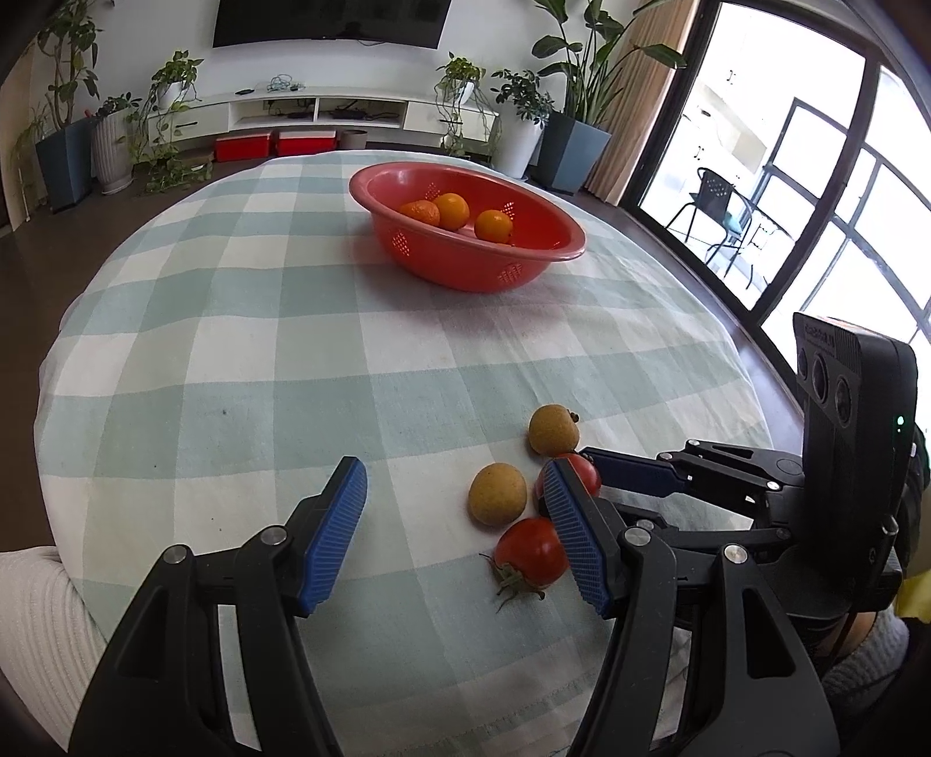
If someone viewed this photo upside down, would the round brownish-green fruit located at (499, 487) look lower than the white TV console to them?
no
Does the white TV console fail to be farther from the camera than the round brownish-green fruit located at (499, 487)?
no
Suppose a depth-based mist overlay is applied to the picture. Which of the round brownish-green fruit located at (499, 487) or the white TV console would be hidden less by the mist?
the round brownish-green fruit
